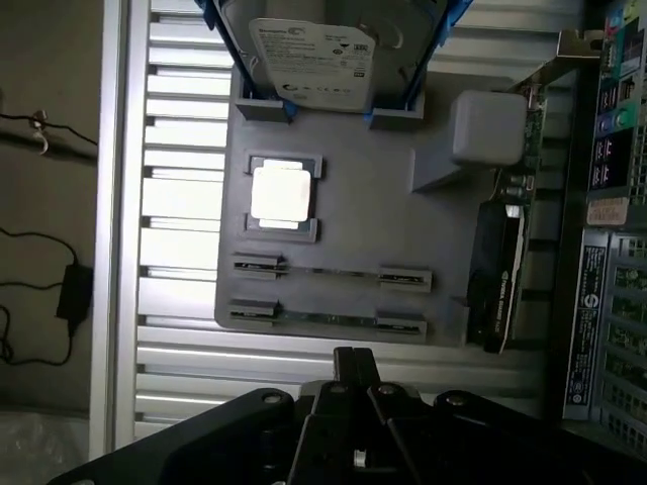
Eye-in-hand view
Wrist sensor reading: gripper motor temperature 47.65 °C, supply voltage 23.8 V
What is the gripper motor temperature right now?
47.65 °C
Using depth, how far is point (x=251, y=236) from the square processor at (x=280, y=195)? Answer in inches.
1.5 inches
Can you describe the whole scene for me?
A black gripper reaches in from the bottom of the view over a grey fixture that holds computer components, such as a processor, memory sticks and a hard drive in a blue bracket. The fixture sits on a ridged silvery surface, with a computer case partly visible on the right. On the left, black cables and a small black box lie on the floor.
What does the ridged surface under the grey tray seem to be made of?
Metal, probably aluminium
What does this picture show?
It shows a robot gripper above a grey tray holding computer parts, including a hard drive and a processor, on a slotted metal surface.
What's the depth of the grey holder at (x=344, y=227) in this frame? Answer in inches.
11.9 inches
